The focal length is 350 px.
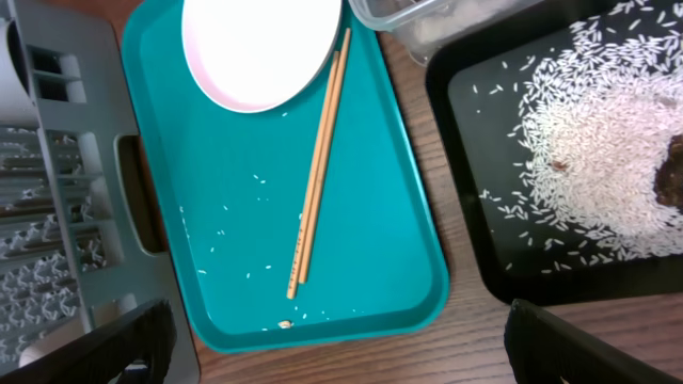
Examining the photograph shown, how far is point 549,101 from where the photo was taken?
246 mm

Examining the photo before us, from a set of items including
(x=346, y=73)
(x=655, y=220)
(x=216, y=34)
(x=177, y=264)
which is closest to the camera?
(x=655, y=220)

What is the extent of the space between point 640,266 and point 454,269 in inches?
4.77

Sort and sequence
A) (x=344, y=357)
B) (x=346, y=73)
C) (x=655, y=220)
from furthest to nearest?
(x=344, y=357)
(x=346, y=73)
(x=655, y=220)

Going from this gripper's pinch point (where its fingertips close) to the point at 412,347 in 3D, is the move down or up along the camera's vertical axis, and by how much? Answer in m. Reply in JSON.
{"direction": "down", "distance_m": 0.104}

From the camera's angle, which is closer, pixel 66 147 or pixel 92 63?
pixel 66 147

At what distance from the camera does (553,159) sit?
0.25m

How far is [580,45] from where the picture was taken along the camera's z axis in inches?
9.29

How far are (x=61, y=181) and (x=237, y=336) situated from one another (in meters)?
0.25

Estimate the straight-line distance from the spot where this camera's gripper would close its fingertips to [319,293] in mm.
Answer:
253

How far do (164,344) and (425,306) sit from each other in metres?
0.24

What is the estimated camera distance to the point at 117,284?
14.66 inches

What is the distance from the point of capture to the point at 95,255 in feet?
1.20

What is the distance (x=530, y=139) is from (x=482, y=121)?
3.6 cm

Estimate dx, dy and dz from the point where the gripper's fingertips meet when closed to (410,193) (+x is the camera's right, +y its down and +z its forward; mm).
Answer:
(61, -32, 198)

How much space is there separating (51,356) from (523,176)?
27.4cm

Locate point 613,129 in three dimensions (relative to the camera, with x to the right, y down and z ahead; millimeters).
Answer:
(184, -41, 230)

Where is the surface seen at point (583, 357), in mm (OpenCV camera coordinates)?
(47, 32, 66)

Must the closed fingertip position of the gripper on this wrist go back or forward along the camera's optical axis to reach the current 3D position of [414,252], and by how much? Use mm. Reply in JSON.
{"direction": "forward", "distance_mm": 201}

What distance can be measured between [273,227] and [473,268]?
19.3cm

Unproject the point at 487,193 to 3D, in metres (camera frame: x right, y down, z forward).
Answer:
(0.115, 0.002, 0.268)

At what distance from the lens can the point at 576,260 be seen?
24.6 centimetres

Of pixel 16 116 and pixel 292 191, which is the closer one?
pixel 292 191

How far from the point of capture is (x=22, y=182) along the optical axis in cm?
45.8

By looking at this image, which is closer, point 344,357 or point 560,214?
point 560,214

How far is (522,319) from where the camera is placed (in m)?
0.09

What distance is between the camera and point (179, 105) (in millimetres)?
402
